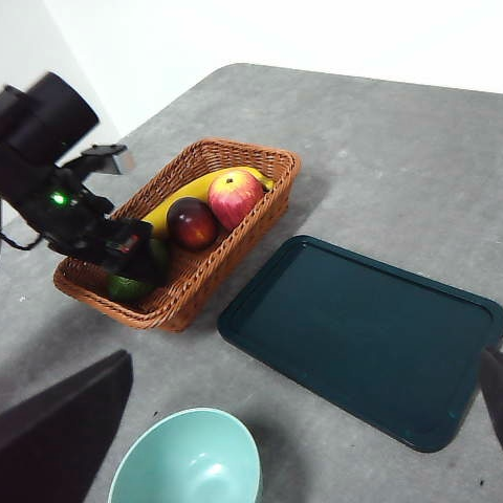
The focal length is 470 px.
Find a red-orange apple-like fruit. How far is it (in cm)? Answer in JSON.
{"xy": [235, 195], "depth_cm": 57.8}
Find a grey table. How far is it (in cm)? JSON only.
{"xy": [433, 169], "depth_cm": 64.2}
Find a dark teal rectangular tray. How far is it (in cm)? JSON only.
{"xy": [365, 335], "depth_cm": 47.6}
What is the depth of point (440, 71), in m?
0.78
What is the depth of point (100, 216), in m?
0.48
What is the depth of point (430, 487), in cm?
37.1
